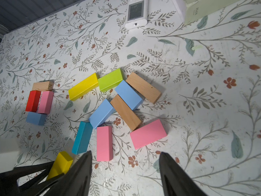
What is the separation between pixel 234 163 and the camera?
162 mm

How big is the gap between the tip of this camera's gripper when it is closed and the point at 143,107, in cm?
13.7

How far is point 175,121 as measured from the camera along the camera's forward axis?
0.656 ft

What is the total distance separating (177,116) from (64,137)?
267 millimetres

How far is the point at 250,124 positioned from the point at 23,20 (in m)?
0.909

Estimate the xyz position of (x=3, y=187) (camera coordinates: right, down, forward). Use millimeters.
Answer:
(-169, 111, 141)

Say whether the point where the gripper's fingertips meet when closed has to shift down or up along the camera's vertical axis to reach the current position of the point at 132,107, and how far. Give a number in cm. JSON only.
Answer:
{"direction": "up", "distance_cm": 3.1}

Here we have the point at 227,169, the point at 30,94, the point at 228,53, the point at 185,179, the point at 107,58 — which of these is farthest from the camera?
the point at 30,94

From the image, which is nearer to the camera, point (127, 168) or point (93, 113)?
point (127, 168)

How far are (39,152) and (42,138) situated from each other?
1.27 inches

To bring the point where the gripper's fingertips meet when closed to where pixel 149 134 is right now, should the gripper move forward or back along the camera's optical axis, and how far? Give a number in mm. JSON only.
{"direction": "forward", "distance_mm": 100}

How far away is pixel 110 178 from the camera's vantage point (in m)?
0.213

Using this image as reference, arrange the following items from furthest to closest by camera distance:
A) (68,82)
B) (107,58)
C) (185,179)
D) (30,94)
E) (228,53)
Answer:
(30,94)
(68,82)
(107,58)
(228,53)
(185,179)

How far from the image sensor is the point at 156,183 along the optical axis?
0.187 metres

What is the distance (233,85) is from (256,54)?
0.195ft

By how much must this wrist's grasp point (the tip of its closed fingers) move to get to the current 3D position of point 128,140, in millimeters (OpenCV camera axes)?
(-1, 30, 124)

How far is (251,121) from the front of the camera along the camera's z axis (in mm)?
167

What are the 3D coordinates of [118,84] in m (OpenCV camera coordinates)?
(-0.028, -0.030, 0.252)

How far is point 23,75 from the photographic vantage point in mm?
398

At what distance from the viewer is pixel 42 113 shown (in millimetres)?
302

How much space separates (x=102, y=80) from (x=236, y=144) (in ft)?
0.855

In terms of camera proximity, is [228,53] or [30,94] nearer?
[228,53]

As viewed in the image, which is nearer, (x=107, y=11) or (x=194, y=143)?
(x=194, y=143)

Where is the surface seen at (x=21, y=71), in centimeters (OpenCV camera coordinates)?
(-42.5, -9.6, 41.0)

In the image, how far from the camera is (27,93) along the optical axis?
364 mm

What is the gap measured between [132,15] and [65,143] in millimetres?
338

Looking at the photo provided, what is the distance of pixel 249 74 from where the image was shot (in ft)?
0.592
